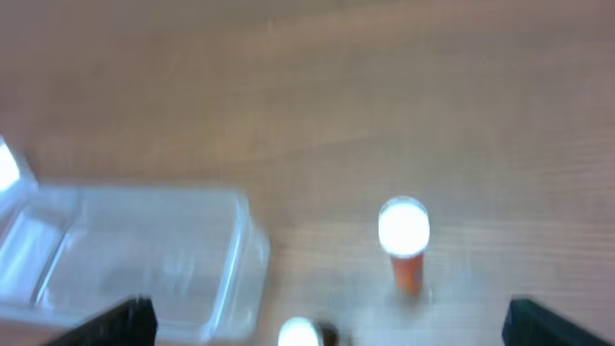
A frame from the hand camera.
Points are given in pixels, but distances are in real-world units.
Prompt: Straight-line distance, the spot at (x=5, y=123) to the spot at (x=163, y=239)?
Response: 45.8cm

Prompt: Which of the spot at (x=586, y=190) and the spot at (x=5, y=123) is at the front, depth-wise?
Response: the spot at (x=586, y=190)

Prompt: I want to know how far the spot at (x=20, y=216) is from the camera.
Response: 54.7cm

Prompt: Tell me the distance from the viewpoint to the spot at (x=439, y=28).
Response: 52.4cm

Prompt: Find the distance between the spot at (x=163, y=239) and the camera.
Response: 46.4cm

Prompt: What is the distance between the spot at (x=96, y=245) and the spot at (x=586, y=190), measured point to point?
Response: 57.7cm

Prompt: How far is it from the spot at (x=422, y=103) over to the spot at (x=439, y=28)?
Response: 14.0cm

